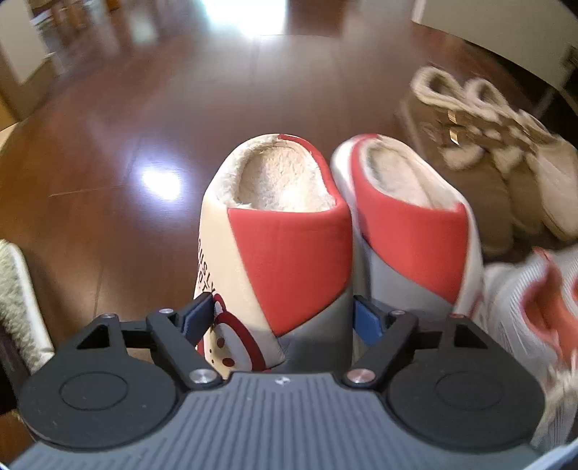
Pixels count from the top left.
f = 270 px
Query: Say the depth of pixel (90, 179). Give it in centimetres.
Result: 25
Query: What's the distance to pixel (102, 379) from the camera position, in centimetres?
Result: 5
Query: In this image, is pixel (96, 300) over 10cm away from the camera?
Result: Yes
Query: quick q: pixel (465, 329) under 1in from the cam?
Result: No
